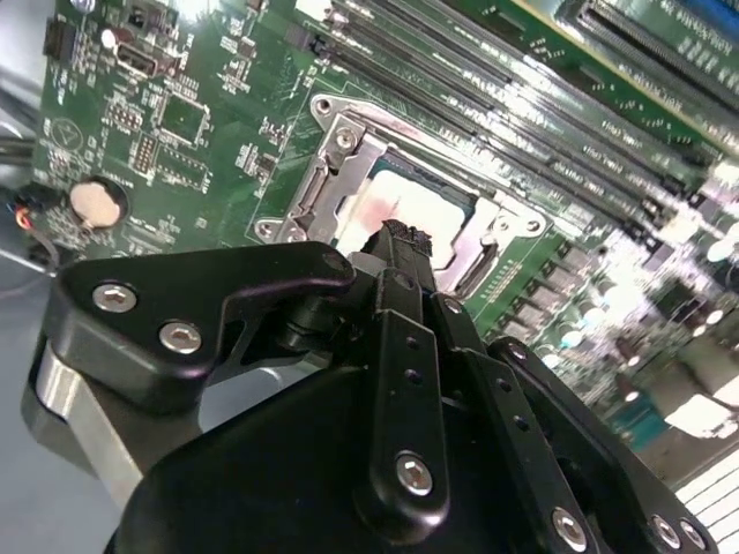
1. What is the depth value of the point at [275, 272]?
It's about 0.095 metres away.
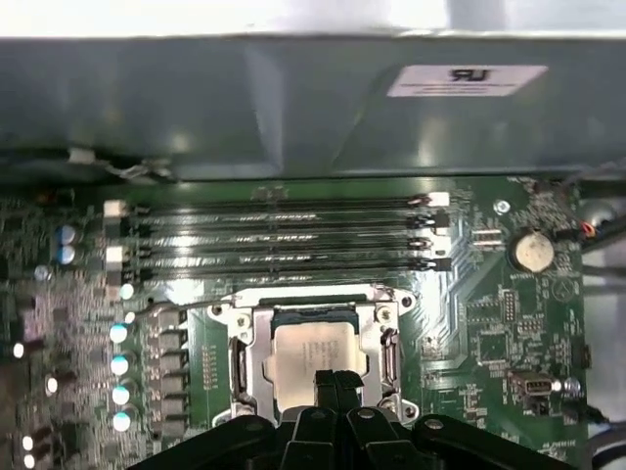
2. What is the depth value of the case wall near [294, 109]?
It's about 0.098 metres away.
